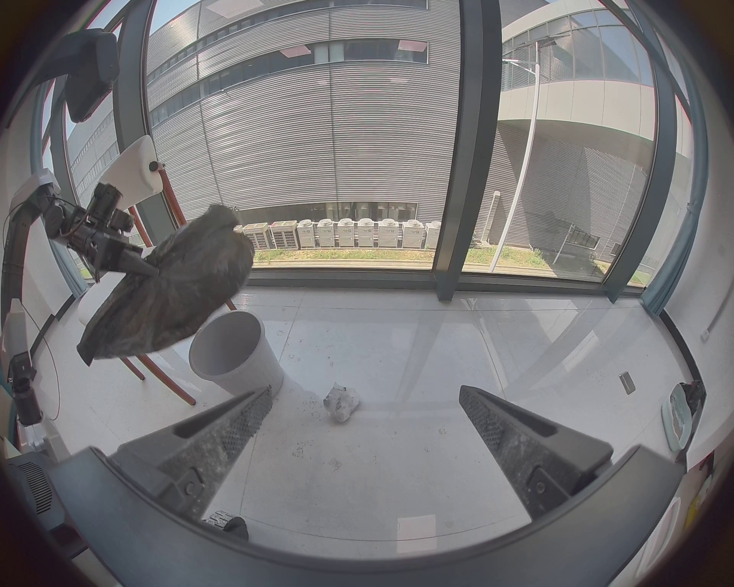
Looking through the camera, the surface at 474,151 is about nineteen inches away.
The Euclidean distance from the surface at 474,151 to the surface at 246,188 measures thirty-seven inches.
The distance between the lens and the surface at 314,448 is eighteen inches.
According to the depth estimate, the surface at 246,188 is thirty inches from the camera.
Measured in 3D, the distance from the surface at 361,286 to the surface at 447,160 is twenty-six inches.
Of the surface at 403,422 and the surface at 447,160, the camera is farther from the surface at 447,160.
